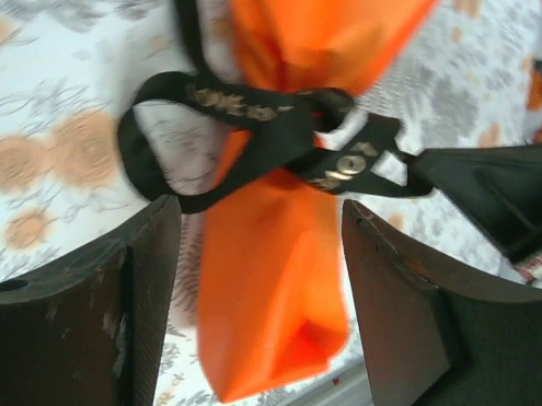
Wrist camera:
Would the fingers be to the left of the black ribbon at column 280, row 120 in this picture? Return a boolean. true
Is advancing the gripper 6 cm enough to take its fingertips past the black ribbon at column 280, row 120? Return a boolean. false
